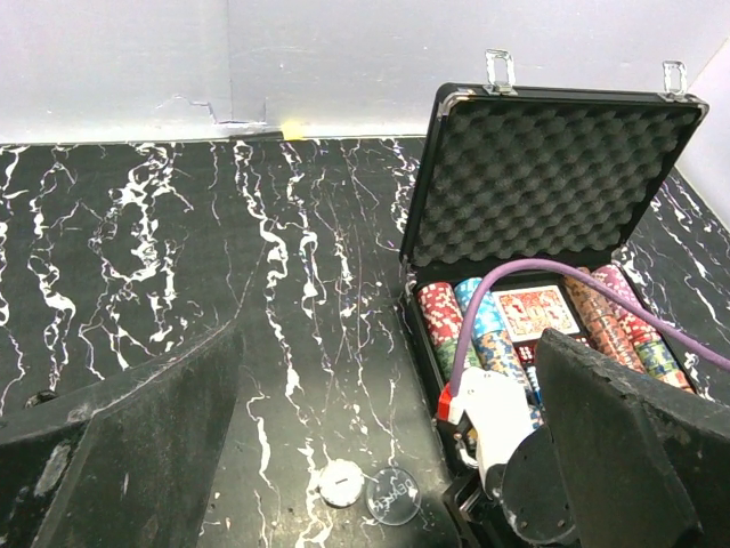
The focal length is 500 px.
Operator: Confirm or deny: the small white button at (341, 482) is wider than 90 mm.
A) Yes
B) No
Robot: B
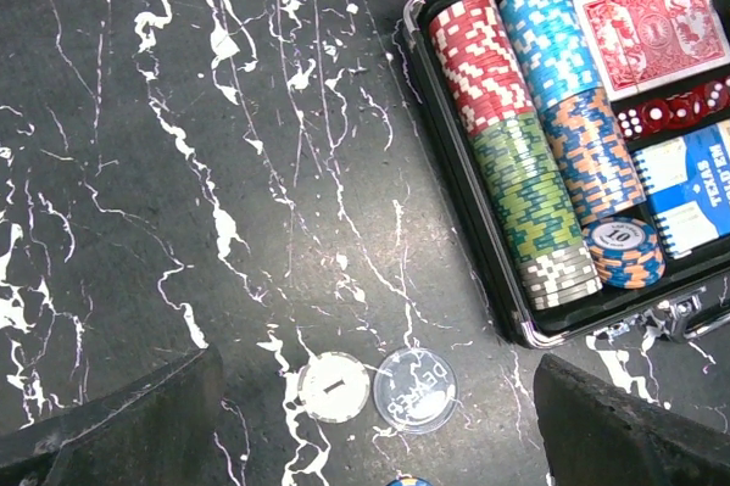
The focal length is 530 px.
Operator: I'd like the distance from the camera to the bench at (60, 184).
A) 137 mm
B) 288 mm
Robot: B
